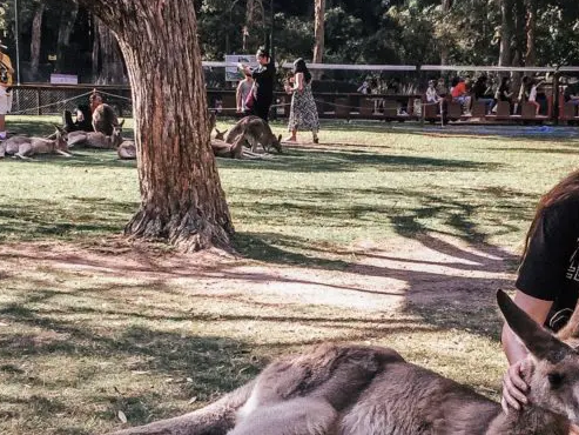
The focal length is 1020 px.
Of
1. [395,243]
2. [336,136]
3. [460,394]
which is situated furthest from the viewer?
[336,136]

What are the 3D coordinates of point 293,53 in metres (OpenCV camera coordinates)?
(0.21, -6.95, 44.46)

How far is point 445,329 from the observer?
19.9 ft

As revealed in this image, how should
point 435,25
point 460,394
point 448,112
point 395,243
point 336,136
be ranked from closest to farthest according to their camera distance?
point 460,394
point 395,243
point 336,136
point 448,112
point 435,25

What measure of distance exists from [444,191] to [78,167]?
5.71 metres

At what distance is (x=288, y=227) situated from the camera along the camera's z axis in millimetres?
9847

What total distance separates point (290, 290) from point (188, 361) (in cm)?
192

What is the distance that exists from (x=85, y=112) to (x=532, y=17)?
18406 millimetres

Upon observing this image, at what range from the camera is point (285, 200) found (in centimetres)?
1188

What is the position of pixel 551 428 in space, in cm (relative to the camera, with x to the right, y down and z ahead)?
(91, 73, 344)

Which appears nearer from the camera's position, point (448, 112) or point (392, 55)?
point (448, 112)

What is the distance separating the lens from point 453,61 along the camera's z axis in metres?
42.8

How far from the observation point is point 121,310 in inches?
254

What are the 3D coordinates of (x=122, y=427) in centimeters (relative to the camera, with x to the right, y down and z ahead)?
(-69, 87, 429)

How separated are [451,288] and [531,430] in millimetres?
3821

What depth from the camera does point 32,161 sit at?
16387 millimetres

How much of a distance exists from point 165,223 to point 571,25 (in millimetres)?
33155

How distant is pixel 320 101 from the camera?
110ft

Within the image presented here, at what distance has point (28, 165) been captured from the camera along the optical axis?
15.7 m

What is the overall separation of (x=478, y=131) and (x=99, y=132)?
11103 millimetres

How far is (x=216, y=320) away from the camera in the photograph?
246 inches

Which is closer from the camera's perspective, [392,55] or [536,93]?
[536,93]

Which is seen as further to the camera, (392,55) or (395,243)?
(392,55)
